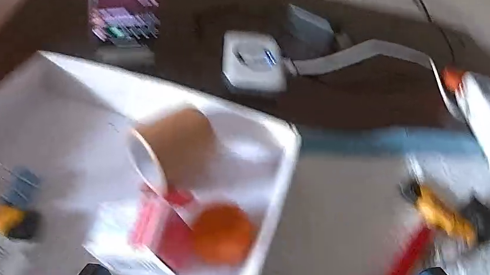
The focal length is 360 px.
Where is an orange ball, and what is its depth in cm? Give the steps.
Location: (223, 230)
Endpoints: (223, 203), (223, 264)
Span in pixels = 264 - 203 = 61 px
True span ≈ 3.7 cm
Depth = focal length × true span / span in pixels = 360 × 3.7 / 61 = 21.8 cm
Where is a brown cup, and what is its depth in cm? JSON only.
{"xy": [171, 148], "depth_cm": 22.9}
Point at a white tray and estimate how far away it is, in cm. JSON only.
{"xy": [60, 116], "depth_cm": 28.7}
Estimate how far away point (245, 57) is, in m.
0.367
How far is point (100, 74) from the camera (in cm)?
28.4
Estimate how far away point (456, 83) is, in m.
0.424
